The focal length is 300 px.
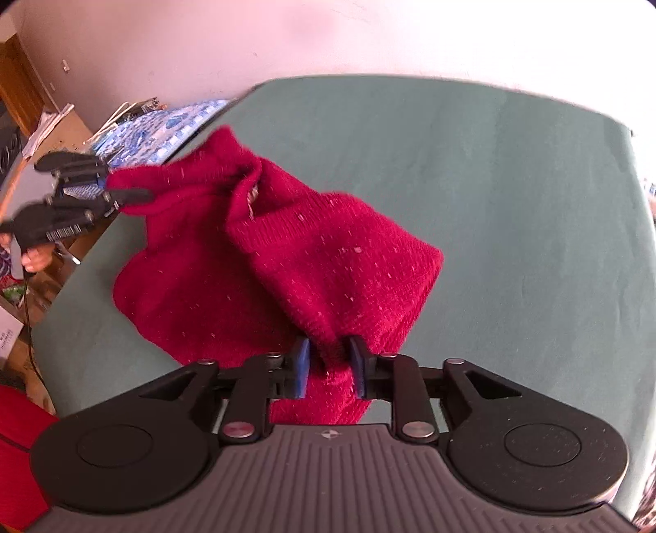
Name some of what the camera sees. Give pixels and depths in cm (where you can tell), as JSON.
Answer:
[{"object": "dark red knitted sweater", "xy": [287, 254]}, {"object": "green-covered desk", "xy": [513, 197], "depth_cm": 27.7}]

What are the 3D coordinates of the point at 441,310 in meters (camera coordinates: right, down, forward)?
(0.086, 0.034, 0.230)

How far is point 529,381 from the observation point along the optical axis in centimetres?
17.9

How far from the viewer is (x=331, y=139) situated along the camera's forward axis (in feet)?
1.32

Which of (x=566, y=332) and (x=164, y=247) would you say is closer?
(x=566, y=332)

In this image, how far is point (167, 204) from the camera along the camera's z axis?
0.803ft

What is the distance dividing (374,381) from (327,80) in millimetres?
616

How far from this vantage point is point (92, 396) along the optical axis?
24.9cm

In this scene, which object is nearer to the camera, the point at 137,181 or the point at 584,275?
the point at 584,275

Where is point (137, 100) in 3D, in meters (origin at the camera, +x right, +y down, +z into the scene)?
(-0.788, -0.676, 0.896)

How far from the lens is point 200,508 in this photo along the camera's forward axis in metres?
0.03

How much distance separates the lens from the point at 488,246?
9.94 inches

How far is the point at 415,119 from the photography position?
15.38 inches

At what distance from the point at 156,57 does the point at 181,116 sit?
0.31 metres

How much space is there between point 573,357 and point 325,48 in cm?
63.8

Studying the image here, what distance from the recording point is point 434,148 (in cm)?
34.5

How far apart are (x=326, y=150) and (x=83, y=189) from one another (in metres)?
0.31

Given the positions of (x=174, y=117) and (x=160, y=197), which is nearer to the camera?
(x=160, y=197)
